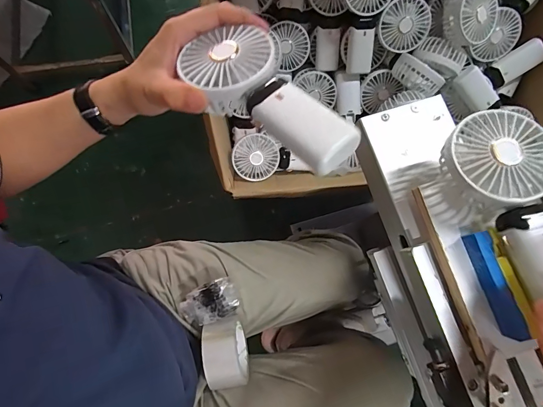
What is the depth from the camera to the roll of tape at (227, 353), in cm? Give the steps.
Edges: (225, 317), (224, 390)
Physical size across the line of sight: about 10.7 cm
Apparent size = sqrt((225 - 224)^2 + (390 - 317)^2) = 73 px
Focal length: about 340 px
Depth = focal length * physical size / apparent size = 340 * 10.7 / 73 = 49.8 cm
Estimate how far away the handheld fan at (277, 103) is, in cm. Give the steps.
Edges: (204, 33), (331, 174)
Physical size across the line of sight: about 16.3 cm
Apparent size = sqrt((331 - 204)^2 + (174 - 33)^2) = 190 px
Depth = focal length * physical size / apparent size = 340 * 16.3 / 190 = 29.2 cm
